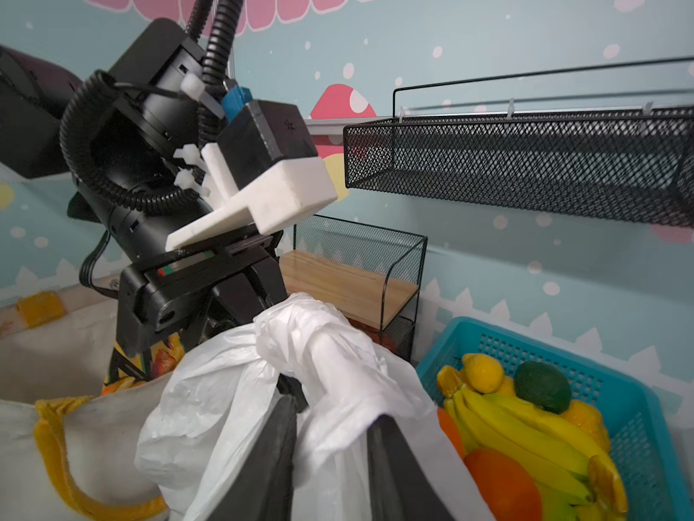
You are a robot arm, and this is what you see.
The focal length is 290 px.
**Quick one: depth of the point at 435,335 (m)? Digits only.**
0.611

**Say whether the point at 538,89 is located less than 0.17 metres from the camera that shot this.**
no

**Which is closer: the point at 92,305, the point at 190,336?**
point at 190,336

**How far is the point at 148,391 from where the picture was taken (m)? Digits only.**
0.233

